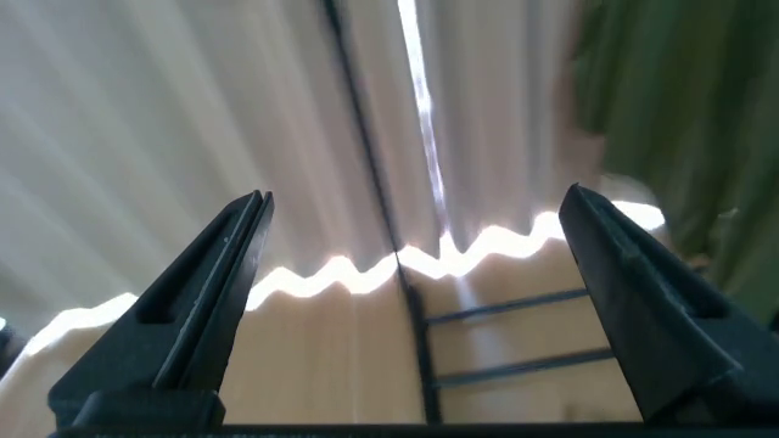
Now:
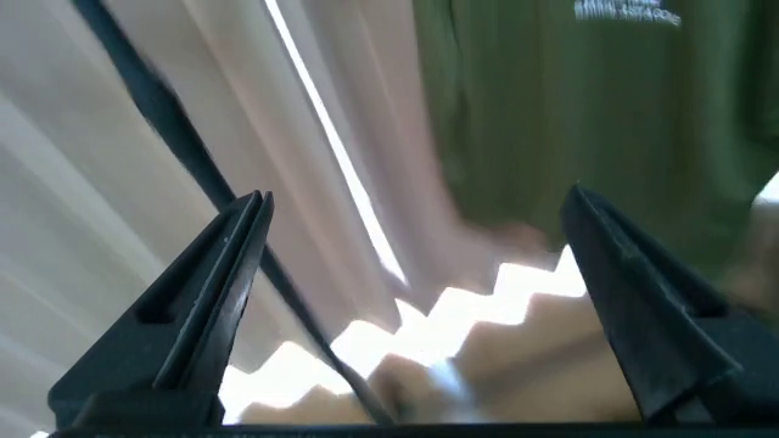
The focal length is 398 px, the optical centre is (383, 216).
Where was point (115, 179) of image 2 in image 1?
[231, 61]
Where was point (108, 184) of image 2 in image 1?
[225, 65]
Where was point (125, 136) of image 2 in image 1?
[248, 24]
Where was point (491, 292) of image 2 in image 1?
[527, 234]
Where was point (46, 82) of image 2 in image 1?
out of view
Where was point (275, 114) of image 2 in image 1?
[374, 24]
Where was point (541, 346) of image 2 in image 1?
[561, 285]
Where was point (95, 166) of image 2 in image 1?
[218, 46]
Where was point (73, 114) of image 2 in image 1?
out of view
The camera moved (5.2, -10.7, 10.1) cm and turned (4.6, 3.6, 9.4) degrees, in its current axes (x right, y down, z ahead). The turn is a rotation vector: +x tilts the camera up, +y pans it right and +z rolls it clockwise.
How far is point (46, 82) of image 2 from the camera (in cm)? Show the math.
In image 1: out of view, so can't triangulate
Depth ~ 48.2 cm
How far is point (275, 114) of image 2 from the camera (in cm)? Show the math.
In image 1: (374, 24)
Lens distortion: small
Corrected for the turn = (374, 24) rotated by (-4.6, -3.6, -9.4) degrees = (322, 67)
Disparity in x = 322 - 275 = 47 px
Pixels from centre = 322 - 383 = -61 px
Depth = (focal length * move right - pixels from centre * move ahead) / disparity = (398 * 5.2 - (-61) * 10.1) / 47 = (2069.6 - (-616.1)) / 47 = 2685.7 / 47 = 57.1 cm
